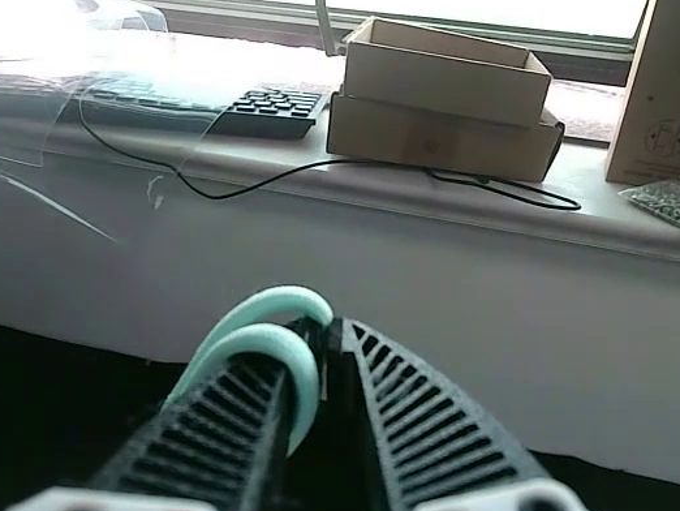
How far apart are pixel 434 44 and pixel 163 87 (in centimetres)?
25.9

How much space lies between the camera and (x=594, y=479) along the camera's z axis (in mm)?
566

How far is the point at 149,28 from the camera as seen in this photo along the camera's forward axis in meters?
0.739

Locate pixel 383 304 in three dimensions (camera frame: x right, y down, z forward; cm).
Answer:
(4.0, 4.5, 54.0)

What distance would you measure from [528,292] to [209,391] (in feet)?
1.392

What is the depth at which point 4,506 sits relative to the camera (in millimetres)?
529

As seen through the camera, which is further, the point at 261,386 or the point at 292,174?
the point at 292,174

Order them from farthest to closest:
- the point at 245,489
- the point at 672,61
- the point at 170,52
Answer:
the point at 170,52, the point at 672,61, the point at 245,489

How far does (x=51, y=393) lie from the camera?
0.656 m

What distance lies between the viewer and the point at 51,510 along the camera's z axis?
0.076 meters

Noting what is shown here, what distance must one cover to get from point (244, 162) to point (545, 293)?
10.76 inches

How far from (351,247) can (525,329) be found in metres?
0.169

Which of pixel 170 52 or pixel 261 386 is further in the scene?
pixel 170 52

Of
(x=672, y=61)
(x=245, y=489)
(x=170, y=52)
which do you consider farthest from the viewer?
(x=170, y=52)

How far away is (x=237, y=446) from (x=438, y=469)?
0.032 m

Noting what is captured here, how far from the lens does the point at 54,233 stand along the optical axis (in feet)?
1.991

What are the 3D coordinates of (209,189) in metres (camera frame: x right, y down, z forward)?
(-0.113, -0.057, 0.513)

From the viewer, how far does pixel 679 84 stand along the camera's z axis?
0.453m

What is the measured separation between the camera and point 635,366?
49.5 cm

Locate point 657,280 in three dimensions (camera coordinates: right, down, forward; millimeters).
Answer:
(249, 20, 451)

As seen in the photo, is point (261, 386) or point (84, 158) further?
point (84, 158)

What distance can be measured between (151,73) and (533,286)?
1.388 feet

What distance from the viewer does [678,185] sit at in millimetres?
474
